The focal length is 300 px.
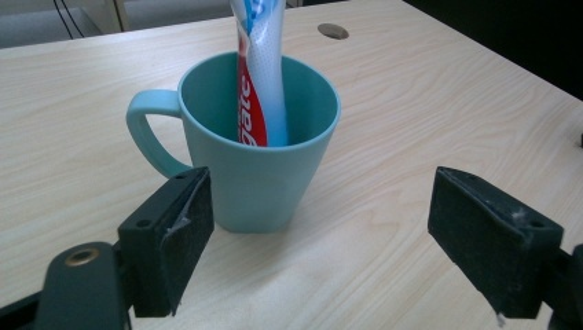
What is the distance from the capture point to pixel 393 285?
0.699ft

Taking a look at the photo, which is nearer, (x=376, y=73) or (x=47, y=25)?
(x=376, y=73)

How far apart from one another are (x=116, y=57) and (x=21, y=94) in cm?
9.4

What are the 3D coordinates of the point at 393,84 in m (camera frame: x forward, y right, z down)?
(0.387, 0.133, -0.105)

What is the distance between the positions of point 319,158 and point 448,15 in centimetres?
69.3

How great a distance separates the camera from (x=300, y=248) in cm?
21.9

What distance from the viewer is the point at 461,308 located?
210mm

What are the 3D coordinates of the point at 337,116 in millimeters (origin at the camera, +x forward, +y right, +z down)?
(158, 24, -26)

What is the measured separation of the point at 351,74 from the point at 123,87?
10.34 inches

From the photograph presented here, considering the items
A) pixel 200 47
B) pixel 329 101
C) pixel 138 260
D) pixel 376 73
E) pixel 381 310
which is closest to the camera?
pixel 138 260

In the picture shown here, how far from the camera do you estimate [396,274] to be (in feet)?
0.718

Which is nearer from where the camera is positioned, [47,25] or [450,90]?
[450,90]

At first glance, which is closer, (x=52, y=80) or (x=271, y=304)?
(x=271, y=304)

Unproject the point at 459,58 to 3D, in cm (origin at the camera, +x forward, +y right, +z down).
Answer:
(47.3, 26.8, -17.1)

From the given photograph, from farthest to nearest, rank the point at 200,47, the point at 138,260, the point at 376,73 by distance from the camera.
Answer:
the point at 376,73 > the point at 200,47 > the point at 138,260

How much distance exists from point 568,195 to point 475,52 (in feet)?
0.964

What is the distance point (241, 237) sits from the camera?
0.711 feet

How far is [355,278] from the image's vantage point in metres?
0.211

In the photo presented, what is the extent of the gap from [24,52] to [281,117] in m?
0.308

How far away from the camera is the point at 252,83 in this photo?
0.158 m

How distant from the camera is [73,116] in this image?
26.0 cm

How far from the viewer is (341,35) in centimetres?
46.2

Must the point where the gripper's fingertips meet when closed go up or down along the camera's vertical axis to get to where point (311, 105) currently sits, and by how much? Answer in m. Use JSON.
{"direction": "up", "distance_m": 0.046}

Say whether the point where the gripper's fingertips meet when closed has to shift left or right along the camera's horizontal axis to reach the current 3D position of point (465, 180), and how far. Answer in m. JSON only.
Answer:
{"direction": "right", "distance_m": 0.040}

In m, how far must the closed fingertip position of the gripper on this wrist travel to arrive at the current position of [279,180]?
0.048

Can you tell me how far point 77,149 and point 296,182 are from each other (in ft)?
0.623

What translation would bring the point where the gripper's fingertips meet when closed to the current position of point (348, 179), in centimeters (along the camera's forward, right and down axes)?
(15.5, 4.1, 0.5)
